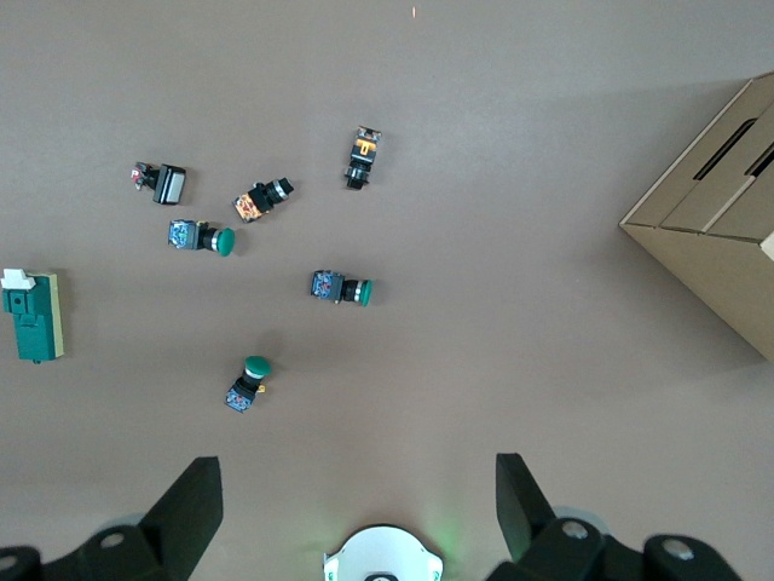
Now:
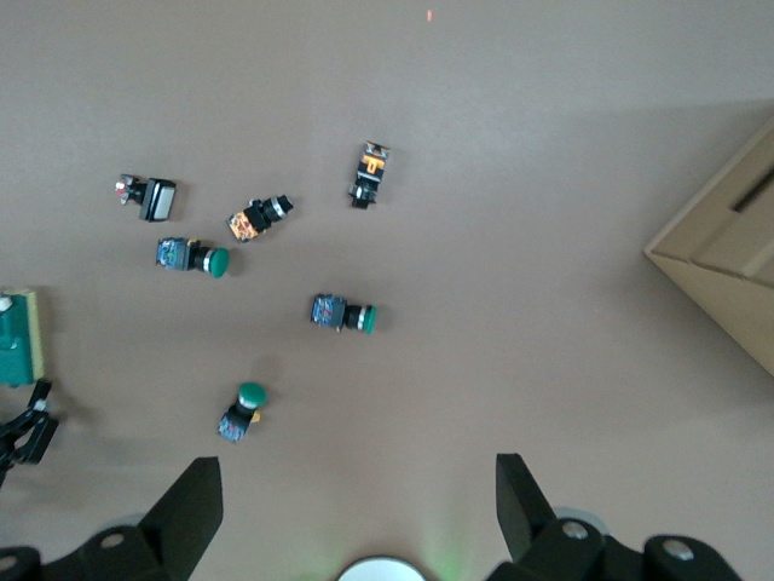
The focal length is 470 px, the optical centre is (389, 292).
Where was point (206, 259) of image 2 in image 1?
[213, 239]
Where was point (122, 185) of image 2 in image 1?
[137, 172]
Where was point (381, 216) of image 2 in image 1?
[374, 196]
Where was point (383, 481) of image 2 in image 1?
[382, 449]
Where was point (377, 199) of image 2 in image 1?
[370, 179]
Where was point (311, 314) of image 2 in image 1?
[311, 288]
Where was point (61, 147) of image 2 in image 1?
[82, 138]
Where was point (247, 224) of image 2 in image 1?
[251, 205]
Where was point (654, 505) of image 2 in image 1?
[642, 470]
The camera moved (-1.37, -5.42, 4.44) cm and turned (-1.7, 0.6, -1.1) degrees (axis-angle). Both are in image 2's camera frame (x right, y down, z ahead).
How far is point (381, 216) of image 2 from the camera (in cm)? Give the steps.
Match in image 1: (374, 196)
Lens distortion: small
With the camera's turn undone = (374, 196) rotated by (1.7, -0.6, 1.1) degrees = (371, 181)
Parallax in y = 181 − 216 = -35 px
Pixels from centre = 181 − 292 = -111 px
Depth = (focal length × move down − pixels from centre × move ahead) ÷ parallax = (470 × (-5.42) − (-111) × 4.44) ÷ (-35) = (-2547.4 − (-492.84)) ÷ (-35) = -2054.56 ÷ (-35) = 58.7 cm
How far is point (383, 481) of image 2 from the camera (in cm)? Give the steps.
Match in image 1: (382, 449)
Lens distortion: small
With the camera's turn undone = (382, 449) rotated by (1.7, -0.6, 1.1) degrees = (374, 433)
Parallax in y = 433 − 481 = -48 px
Pixels from centre = 433 − 292 = 141 px
Depth = (focal length × move down − pixels from centre × move ahead) ÷ parallax = (470 × (-5.42) − 141 × 4.44) ÷ (-48) = (-2547.4 − 626.04) ÷ (-48) = -3173.44 ÷ (-48) = 66.1 cm
